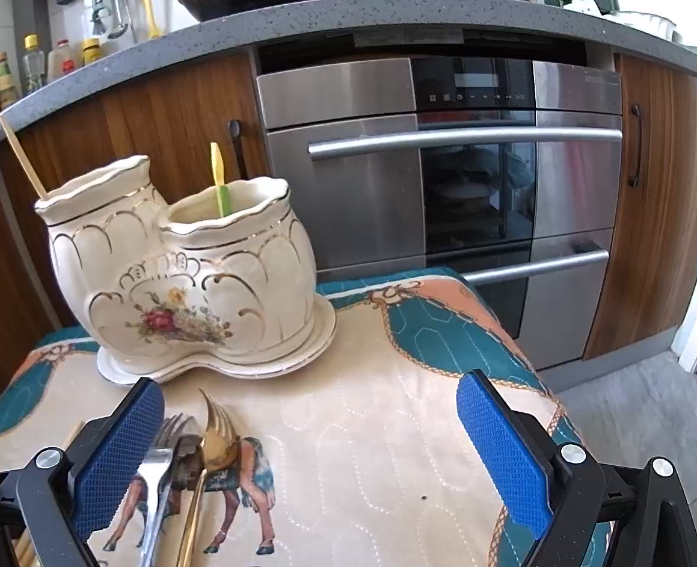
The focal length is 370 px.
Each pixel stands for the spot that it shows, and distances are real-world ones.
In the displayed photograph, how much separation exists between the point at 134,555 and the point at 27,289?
0.582m

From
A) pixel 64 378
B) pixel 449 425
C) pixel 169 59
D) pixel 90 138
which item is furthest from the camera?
pixel 90 138

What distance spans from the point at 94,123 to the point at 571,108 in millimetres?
709

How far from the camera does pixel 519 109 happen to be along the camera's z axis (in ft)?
1.488

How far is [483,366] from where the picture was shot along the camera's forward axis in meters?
0.222

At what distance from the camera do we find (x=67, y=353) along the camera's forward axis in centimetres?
26.7

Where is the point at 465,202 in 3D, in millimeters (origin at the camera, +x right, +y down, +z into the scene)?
(174, -118, 520)

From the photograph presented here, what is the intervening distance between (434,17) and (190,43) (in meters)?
0.299

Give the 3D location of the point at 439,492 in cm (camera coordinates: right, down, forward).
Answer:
(4.6, 9.9, 15.4)

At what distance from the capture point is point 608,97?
17.53 inches

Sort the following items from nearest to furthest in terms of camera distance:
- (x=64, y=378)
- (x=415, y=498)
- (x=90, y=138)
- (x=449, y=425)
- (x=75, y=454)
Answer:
1. (x=75, y=454)
2. (x=415, y=498)
3. (x=449, y=425)
4. (x=64, y=378)
5. (x=90, y=138)

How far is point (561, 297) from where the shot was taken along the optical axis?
0.621 meters

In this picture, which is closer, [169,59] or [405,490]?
[405,490]

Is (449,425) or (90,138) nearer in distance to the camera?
(449,425)

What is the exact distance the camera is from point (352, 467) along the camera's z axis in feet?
0.567

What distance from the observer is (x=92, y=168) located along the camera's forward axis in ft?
1.391

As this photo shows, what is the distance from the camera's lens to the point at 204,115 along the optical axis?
16.46 inches

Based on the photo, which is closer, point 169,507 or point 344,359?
point 169,507

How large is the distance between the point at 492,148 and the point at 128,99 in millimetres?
511

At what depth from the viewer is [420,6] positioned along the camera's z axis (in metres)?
0.353

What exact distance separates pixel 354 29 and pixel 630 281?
71.4 cm

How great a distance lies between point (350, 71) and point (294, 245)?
0.322 m

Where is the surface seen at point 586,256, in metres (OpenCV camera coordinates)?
(0.408, -0.044, 0.538)
